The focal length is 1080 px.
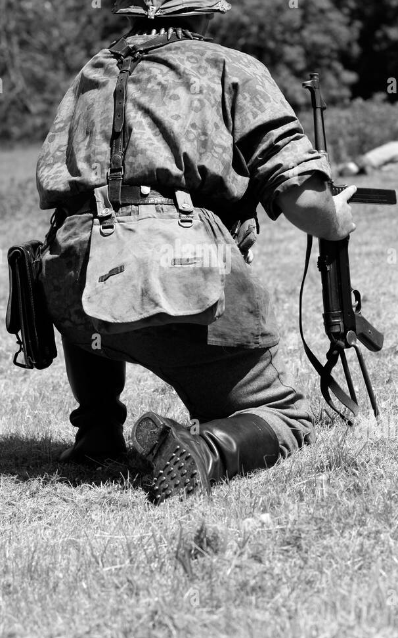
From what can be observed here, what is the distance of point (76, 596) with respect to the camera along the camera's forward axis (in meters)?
3.21

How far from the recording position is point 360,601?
9.84 feet

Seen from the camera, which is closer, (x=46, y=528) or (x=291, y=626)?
(x=291, y=626)

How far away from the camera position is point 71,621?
3052 mm

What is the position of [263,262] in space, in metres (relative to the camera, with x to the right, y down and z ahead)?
(0.64, -0.56, 10.70)

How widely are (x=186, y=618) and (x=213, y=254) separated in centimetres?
135

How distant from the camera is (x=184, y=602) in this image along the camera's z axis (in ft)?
10.2

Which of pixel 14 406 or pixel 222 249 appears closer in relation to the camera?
pixel 222 249

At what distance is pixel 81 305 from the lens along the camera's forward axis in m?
4.07

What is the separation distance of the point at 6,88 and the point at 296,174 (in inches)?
2000

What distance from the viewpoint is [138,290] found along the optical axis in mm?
3748

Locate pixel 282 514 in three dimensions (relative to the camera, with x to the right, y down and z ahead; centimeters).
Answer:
(28, 67, 373)

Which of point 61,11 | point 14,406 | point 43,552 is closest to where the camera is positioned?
point 43,552

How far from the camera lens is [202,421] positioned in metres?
4.36

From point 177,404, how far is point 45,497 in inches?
58.0

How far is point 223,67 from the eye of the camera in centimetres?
403

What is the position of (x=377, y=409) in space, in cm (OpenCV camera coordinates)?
(80, 40, 486)

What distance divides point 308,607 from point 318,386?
2883mm

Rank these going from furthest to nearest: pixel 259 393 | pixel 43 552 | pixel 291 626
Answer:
pixel 259 393, pixel 43 552, pixel 291 626

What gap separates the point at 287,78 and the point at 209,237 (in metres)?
41.1

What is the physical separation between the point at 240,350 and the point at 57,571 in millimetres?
1132

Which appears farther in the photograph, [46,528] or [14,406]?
[14,406]

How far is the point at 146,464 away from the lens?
4.13 meters
